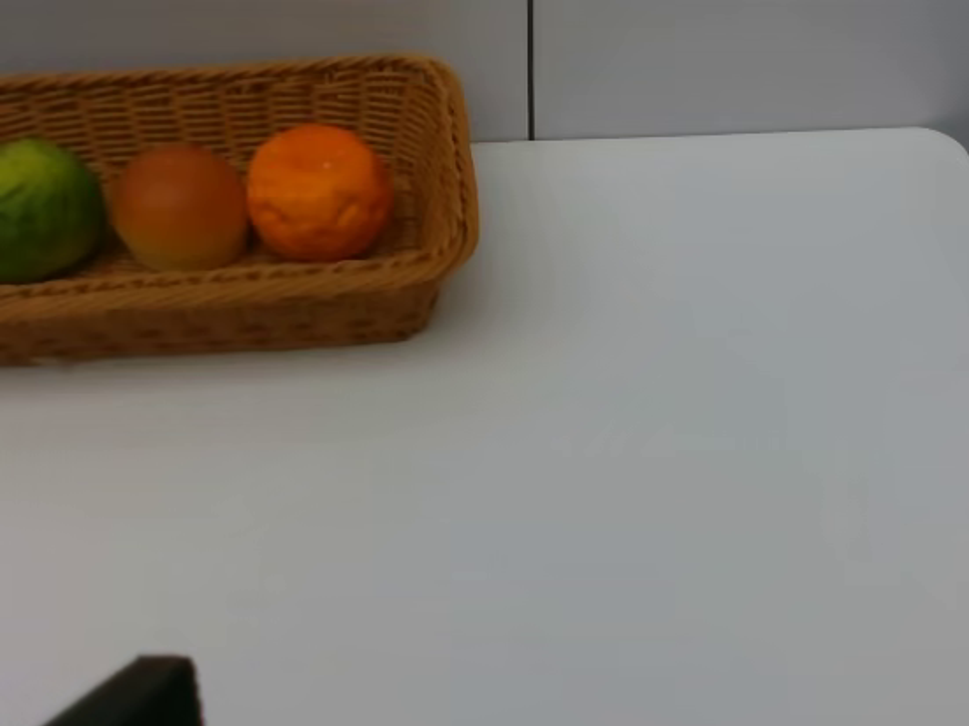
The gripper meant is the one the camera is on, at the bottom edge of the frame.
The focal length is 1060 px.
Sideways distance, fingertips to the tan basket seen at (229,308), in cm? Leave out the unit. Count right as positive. -15.6
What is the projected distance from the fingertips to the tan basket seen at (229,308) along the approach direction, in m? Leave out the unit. 0.376
